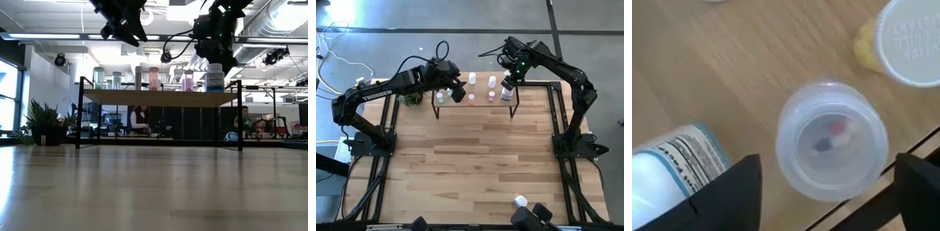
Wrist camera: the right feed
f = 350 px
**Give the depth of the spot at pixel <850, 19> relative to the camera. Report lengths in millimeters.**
~150 millimeters

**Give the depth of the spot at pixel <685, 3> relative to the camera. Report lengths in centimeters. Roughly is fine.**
~15 centimeters

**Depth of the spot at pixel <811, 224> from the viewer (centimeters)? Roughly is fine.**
~16 centimeters

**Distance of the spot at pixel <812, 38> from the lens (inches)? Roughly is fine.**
~6 inches

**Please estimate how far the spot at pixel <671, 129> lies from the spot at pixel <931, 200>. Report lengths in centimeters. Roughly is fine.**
~12 centimeters

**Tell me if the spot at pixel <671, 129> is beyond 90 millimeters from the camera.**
Yes

